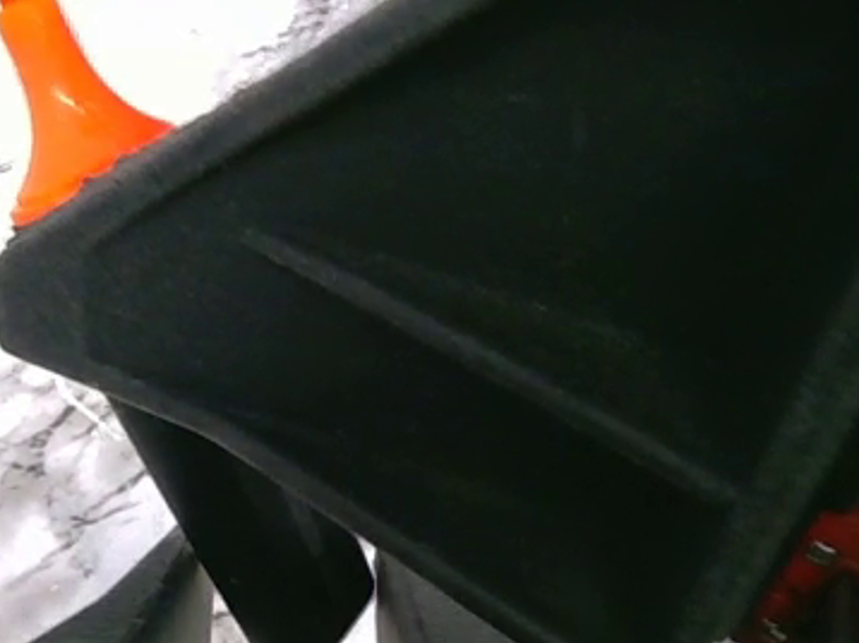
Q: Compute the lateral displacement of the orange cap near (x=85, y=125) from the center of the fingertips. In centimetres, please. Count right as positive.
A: -2
